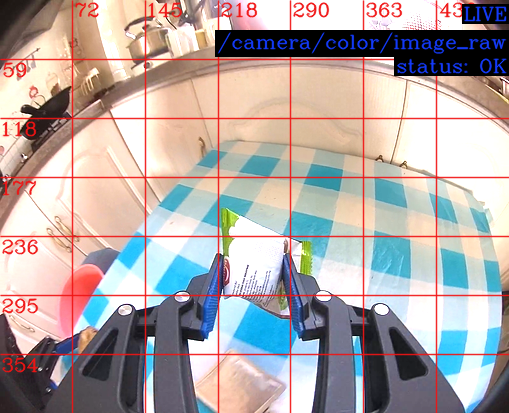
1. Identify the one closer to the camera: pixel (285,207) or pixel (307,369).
Pixel (307,369)
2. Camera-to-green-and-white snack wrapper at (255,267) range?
Approximately 4.3 inches
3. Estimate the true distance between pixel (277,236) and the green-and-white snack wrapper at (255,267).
Approximately 1.0 inches
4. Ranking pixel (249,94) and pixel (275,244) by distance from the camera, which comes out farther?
Pixel (249,94)
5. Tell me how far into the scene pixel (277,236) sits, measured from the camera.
Approximately 4.8 inches
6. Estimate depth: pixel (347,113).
Approximately 10.9 inches
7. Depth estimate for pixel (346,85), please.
Approximately 9.4 inches
